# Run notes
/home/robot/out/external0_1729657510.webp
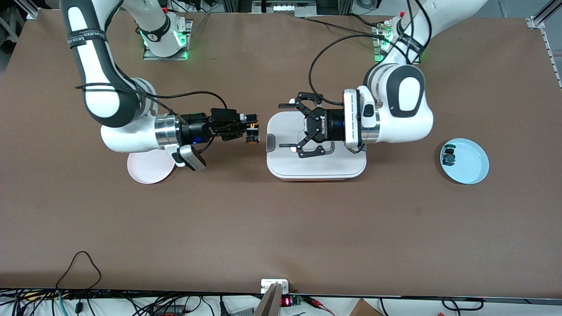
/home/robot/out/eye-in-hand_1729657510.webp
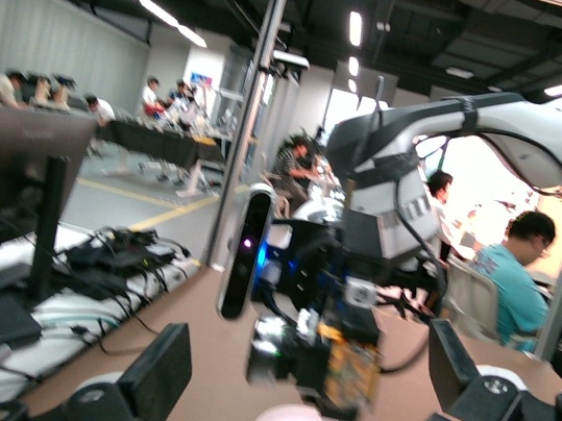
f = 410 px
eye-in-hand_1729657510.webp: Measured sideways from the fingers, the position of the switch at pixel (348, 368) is 1.9 centimeters to the right.
